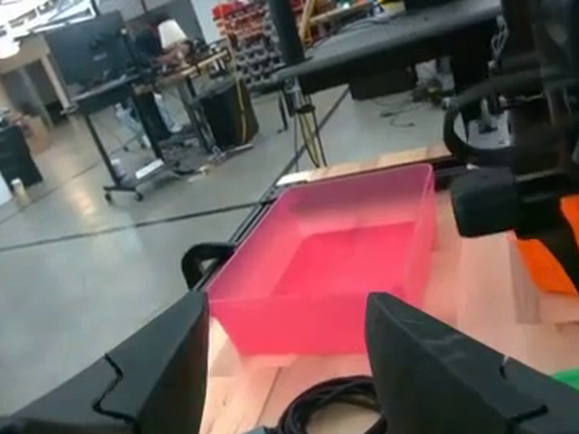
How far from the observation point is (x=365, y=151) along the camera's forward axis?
3.210 meters

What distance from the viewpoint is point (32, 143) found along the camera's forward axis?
16.465 ft

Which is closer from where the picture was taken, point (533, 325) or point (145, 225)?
point (533, 325)

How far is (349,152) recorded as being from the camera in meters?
3.266

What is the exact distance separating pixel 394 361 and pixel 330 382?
32.2 centimetres

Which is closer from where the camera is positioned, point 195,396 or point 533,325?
point 195,396

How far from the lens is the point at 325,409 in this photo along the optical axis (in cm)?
38.8

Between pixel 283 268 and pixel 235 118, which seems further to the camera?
pixel 235 118

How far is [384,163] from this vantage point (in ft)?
2.604

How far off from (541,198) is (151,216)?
3585mm

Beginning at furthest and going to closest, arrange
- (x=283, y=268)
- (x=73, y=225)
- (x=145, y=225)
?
(x=73, y=225) → (x=145, y=225) → (x=283, y=268)

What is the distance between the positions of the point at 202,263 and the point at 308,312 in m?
0.285

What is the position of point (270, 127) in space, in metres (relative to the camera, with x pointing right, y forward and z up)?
(-0.190, 4.867, 0.844)

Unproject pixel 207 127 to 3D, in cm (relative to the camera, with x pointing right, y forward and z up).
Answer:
(-68.6, 420.2, 73.8)

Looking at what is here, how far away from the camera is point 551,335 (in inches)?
15.51

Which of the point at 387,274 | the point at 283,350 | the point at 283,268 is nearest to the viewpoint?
the point at 283,350

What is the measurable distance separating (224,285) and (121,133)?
14.092 ft

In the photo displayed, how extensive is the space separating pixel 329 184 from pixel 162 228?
2.892 meters

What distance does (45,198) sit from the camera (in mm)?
4966

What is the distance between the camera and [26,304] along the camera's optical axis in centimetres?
295.2

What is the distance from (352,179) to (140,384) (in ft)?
1.914

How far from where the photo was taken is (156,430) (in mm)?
62

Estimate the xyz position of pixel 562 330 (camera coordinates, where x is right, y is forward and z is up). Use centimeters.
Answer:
(20.0, 39.5, -8.4)
